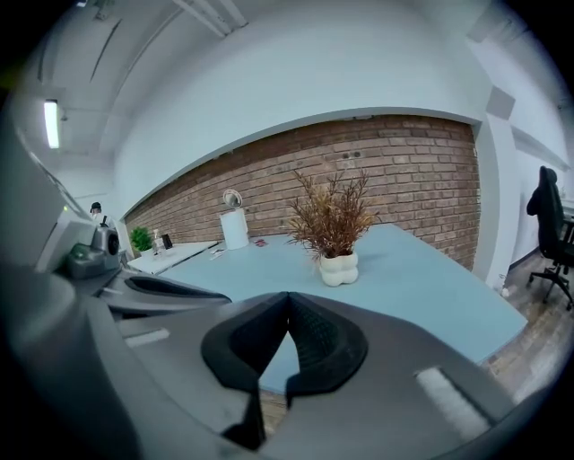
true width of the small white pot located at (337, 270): 8.6 cm
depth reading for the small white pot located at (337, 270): 29.3 cm
